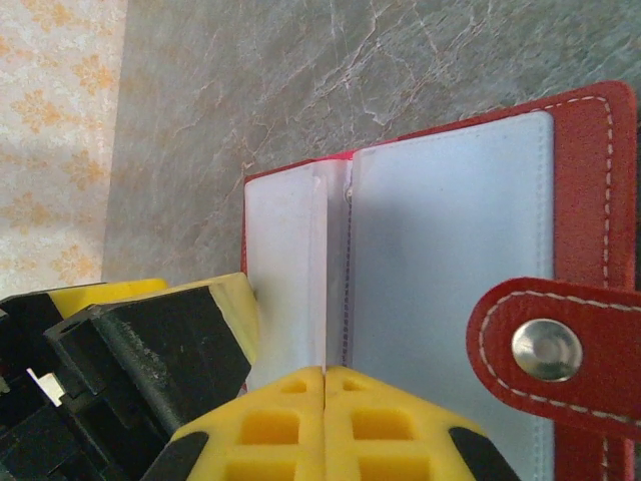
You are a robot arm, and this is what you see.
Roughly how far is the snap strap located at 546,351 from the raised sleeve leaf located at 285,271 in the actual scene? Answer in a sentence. Between the snap strap located at 546,351 and the raised sleeve leaf located at 285,271, the distance is 0.091 m.
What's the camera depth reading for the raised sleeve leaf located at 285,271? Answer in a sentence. The distance between the lens and the raised sleeve leaf located at 285,271 is 0.135 m.
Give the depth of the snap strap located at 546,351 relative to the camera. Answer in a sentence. The depth of the snap strap located at 546,351 is 0.057 m.
